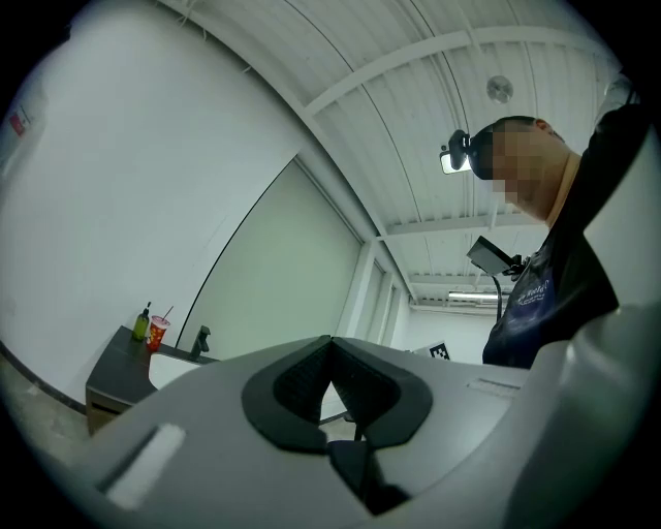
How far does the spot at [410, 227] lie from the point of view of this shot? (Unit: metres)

2.15 metres.

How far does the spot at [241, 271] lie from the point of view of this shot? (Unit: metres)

1.04 metres.

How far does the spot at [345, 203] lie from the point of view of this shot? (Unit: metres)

1.85 metres.

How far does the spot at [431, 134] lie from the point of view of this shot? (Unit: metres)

1.06 metres.

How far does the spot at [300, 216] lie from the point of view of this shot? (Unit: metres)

1.48 metres.

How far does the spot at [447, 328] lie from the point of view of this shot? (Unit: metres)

3.61 metres.

